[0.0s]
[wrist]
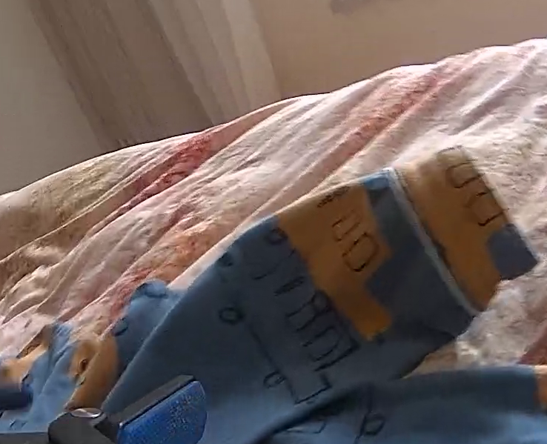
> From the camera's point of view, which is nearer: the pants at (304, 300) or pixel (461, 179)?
pixel (461, 179)
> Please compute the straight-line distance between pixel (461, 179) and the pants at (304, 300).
approx. 8.9 centimeters
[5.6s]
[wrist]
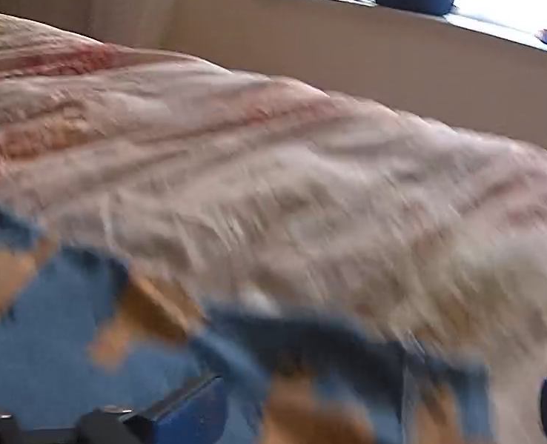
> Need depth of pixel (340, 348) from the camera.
approx. 24.3 centimeters
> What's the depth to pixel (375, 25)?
approx. 164.3 centimeters
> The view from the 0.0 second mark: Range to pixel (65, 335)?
approx. 40.5 centimeters
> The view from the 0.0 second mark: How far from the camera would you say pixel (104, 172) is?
approx. 71.5 centimeters
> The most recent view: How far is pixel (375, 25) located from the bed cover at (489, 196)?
approx. 139.6 centimeters
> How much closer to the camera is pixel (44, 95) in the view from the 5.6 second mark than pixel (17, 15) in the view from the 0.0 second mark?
185.9 centimeters
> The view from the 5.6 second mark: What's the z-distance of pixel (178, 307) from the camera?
approx. 27.1 centimeters
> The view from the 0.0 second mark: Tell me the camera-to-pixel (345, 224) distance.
approx. 24.6 centimeters
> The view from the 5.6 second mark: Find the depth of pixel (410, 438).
approx. 19.6 centimeters
